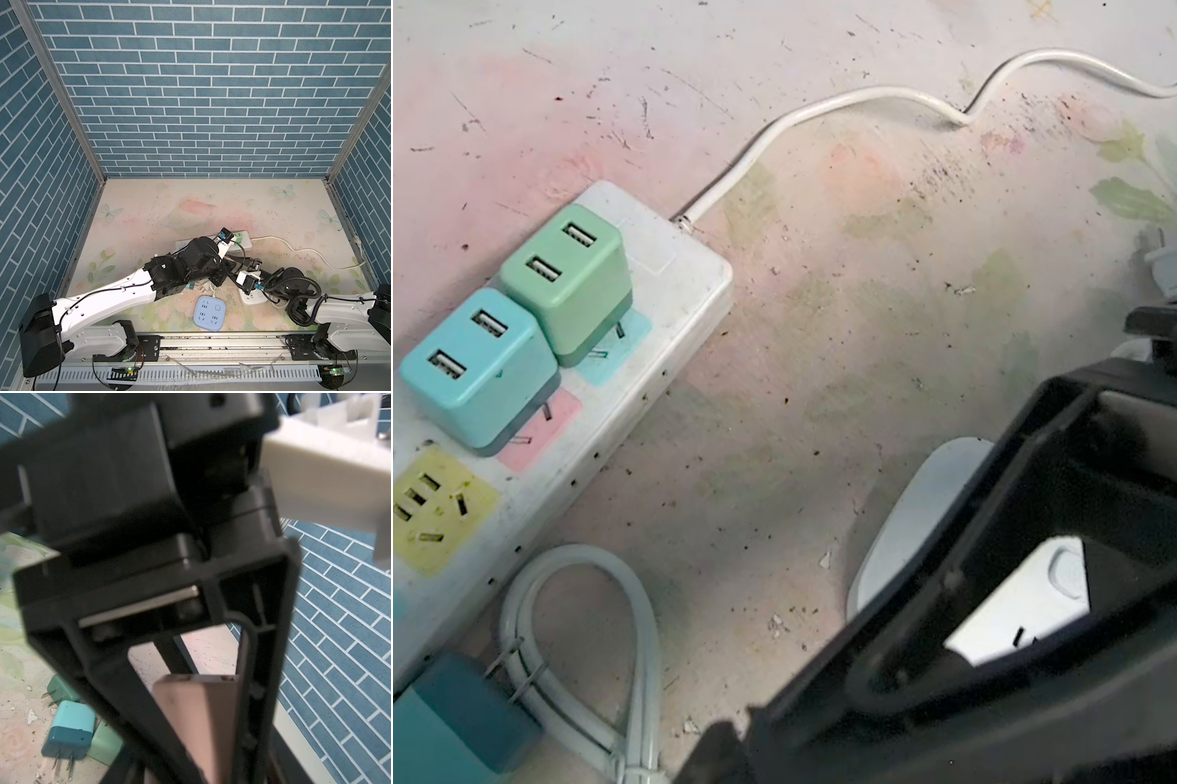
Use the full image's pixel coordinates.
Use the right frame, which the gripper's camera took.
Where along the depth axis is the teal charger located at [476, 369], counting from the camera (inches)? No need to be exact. roughly 9 in
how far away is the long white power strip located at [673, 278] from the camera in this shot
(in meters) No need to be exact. roughly 0.31 m
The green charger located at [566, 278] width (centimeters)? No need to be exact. roughly 4 cm
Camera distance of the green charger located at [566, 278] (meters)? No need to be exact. roughly 0.25 m
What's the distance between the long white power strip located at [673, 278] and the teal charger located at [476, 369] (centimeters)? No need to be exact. roughly 10 cm
